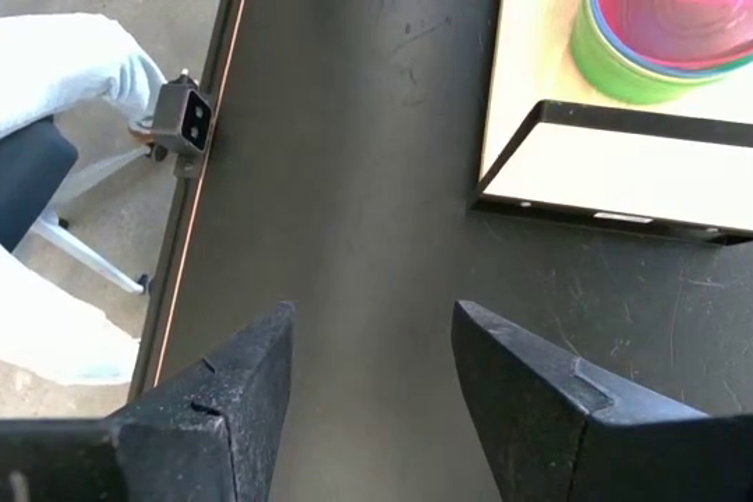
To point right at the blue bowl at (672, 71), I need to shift 189 millimeters right and 62 millimeters up.
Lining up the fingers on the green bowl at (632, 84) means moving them 179 millimeters right and 55 millimeters up.
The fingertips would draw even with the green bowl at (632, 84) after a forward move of 218 millimeters.
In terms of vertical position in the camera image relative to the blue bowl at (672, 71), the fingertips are further down.
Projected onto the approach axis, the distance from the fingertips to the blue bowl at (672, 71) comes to 196 millimeters.
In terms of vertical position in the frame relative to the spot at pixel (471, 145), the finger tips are further down.
